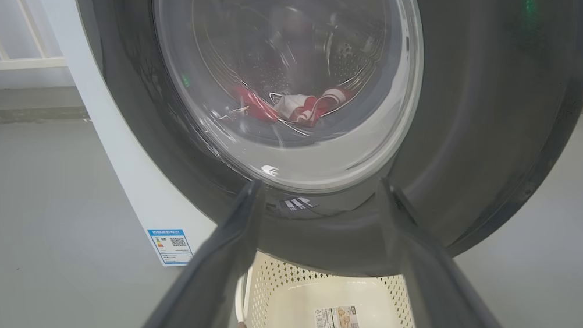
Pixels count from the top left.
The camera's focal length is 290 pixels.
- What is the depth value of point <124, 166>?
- ~465 millimetres
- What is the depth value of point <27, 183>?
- ~886 millimetres
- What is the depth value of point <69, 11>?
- ~324 millimetres
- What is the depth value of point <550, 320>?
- ~467 millimetres
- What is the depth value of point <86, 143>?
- ~1025 millimetres
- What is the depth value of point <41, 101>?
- ~1107 millimetres
